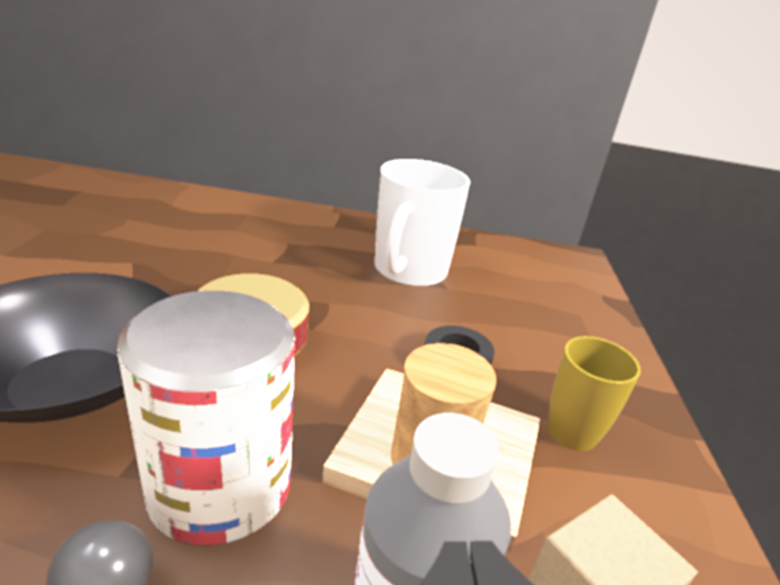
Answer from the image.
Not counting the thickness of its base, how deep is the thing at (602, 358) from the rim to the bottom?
6.4 centimetres
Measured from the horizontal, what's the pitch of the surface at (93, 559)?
23 deg
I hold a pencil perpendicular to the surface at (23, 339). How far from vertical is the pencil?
37 deg
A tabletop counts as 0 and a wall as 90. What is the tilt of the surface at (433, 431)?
0 deg
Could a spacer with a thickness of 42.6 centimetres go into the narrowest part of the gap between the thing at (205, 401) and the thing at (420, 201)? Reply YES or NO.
NO
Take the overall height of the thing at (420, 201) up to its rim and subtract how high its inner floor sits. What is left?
9.4 centimetres
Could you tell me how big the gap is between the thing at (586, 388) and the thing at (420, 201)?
17.6 centimetres
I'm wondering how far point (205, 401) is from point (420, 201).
30.4 centimetres
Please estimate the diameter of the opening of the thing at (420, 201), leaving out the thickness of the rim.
7.9 centimetres
